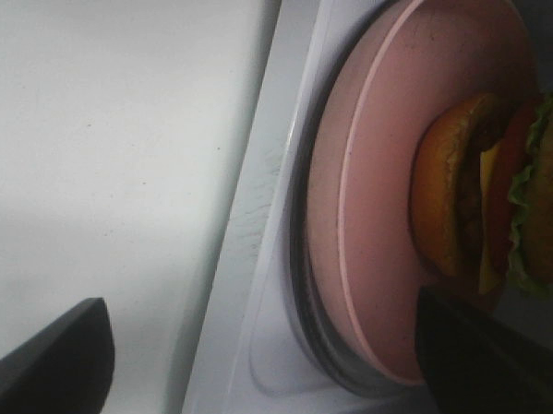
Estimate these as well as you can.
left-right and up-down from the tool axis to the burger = right: 0.105 m, then up: 0.003 m
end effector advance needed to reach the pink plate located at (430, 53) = 0.169 m
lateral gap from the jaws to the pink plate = right: 0.092 m
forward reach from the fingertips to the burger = 0.113 m
